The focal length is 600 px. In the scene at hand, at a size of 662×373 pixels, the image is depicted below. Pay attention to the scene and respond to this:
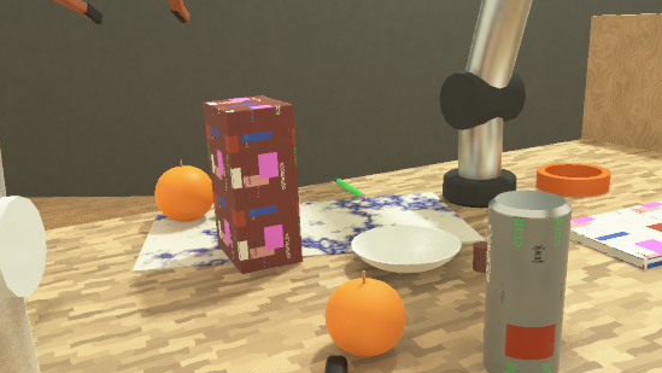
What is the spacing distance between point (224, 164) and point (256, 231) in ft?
0.255

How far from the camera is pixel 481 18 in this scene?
774 mm

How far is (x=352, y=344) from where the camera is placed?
45.9cm

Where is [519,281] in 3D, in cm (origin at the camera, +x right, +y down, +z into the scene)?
(12.6, 6.4, 41.2)

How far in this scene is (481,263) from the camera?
24.62 inches

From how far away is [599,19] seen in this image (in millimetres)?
1146

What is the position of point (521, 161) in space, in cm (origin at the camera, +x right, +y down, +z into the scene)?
(32.7, -4.3, 106.5)

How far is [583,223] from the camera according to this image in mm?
724

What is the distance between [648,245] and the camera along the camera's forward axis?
65.3 centimetres

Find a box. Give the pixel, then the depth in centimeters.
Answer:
(255, 181), 62.1 centimeters

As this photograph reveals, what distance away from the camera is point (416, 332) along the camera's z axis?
0.515 metres

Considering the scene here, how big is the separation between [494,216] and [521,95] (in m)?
0.450

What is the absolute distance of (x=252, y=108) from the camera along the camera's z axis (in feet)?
2.003

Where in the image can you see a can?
(526, 286)
